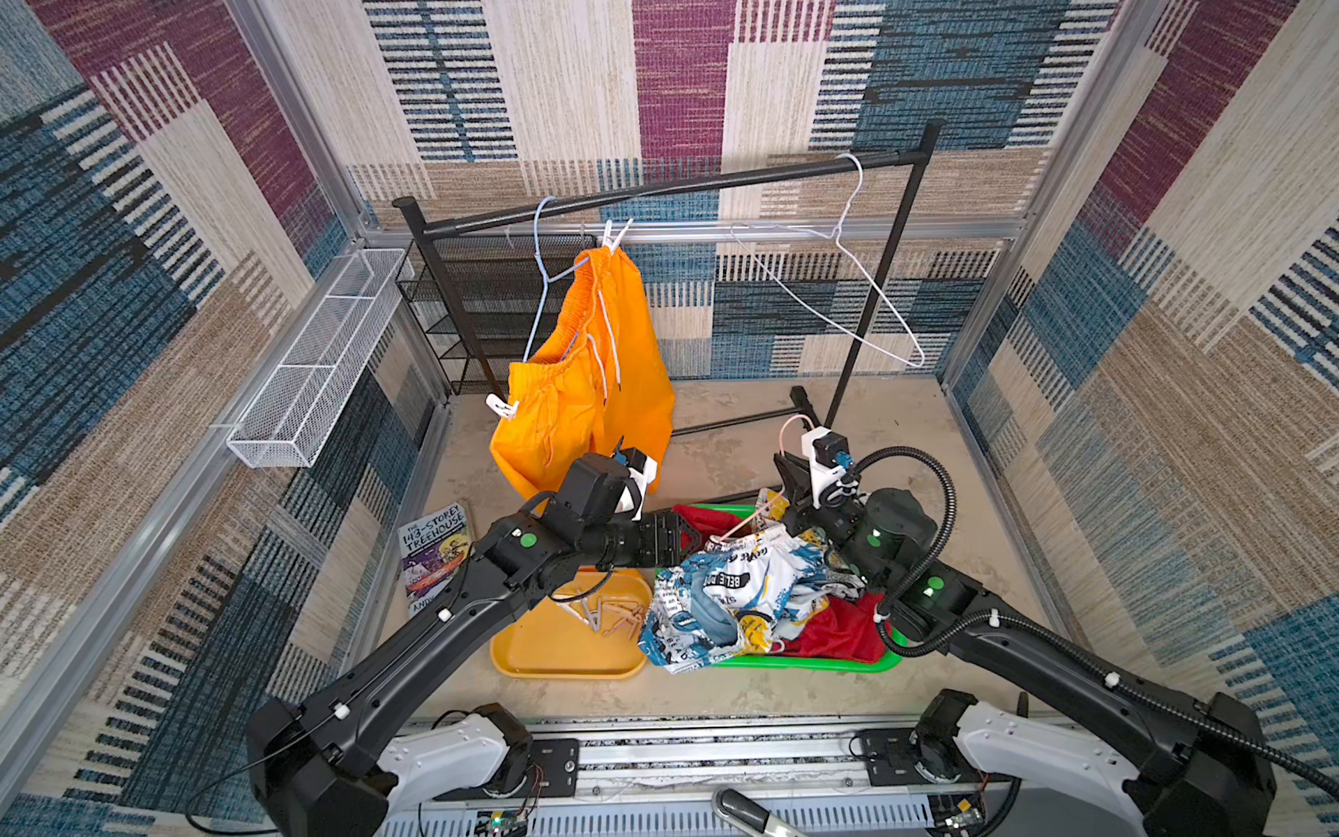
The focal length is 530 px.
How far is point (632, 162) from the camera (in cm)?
87.8
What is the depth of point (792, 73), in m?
0.778
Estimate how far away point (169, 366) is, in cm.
59.6
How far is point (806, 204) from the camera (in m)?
0.947
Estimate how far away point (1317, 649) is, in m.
0.552
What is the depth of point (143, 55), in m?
0.572
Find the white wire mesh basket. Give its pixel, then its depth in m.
(291, 417), 0.721 m
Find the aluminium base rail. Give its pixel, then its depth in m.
(821, 779), 0.742 m
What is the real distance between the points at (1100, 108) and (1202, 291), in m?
0.345
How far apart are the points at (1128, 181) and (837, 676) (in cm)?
84.3
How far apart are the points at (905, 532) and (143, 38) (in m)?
0.961
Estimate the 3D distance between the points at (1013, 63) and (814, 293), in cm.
45.7
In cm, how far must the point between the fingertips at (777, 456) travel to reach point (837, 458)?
14.4
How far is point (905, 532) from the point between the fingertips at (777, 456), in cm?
22.7
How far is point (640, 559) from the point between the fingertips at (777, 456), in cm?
23.3
